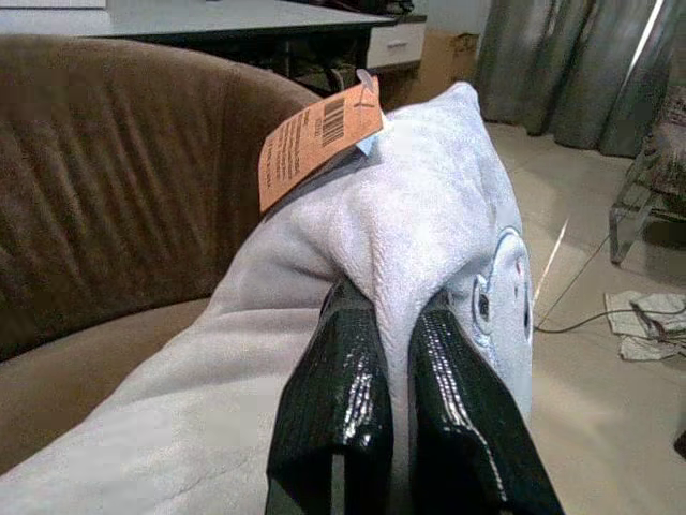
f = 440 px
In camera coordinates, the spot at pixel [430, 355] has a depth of 6.6 centimetres.
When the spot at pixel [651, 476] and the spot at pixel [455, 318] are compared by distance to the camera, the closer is the spot at pixel [455, 318].
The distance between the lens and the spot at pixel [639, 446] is 99.5 centimetres.
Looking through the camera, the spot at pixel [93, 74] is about 60.0 centimetres away.
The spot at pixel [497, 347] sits 12.3 centimetres from the camera.
